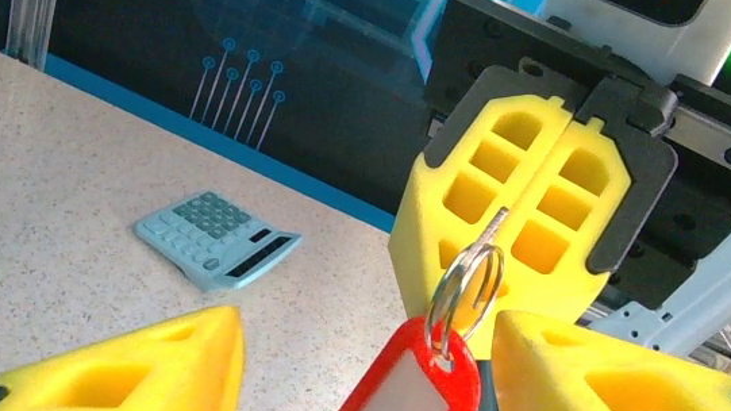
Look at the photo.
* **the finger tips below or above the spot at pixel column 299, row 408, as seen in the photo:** above
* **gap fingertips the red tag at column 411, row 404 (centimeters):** 2.1
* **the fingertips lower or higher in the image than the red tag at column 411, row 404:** higher
